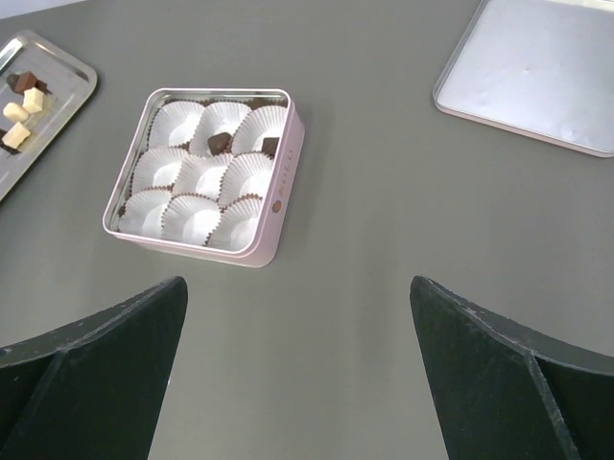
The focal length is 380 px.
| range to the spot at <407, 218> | 37cm |
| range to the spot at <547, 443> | 7cm |
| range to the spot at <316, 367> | 35cm |
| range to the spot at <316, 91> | 45cm |
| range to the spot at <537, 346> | 8cm |
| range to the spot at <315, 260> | 38cm |
